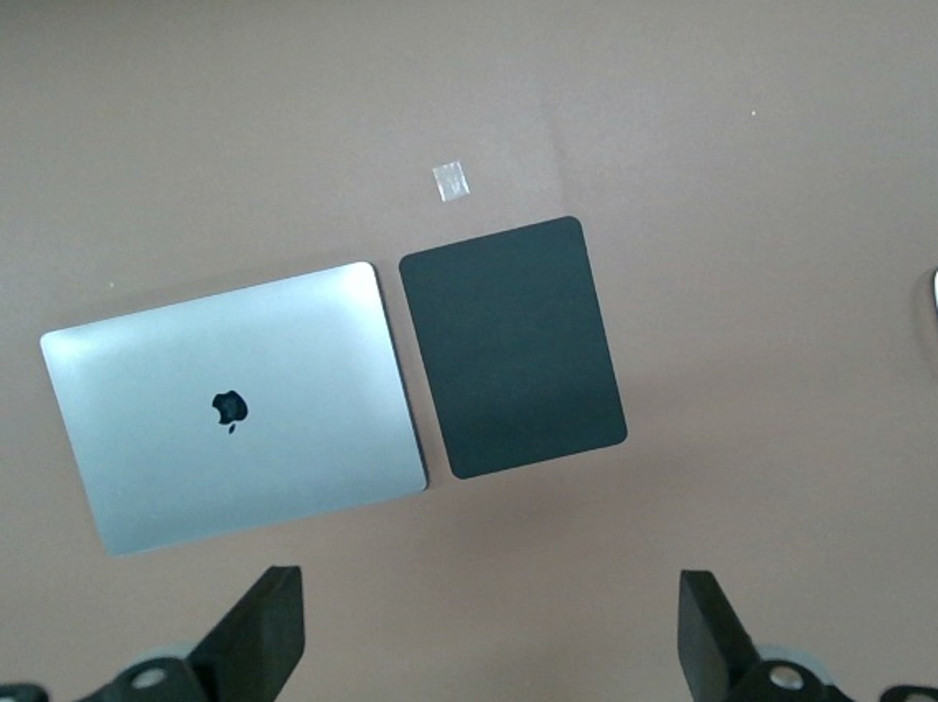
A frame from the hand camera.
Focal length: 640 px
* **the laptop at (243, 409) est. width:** 21.0 cm
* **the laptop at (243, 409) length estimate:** 30.7 cm
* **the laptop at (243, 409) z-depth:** 56.7 cm
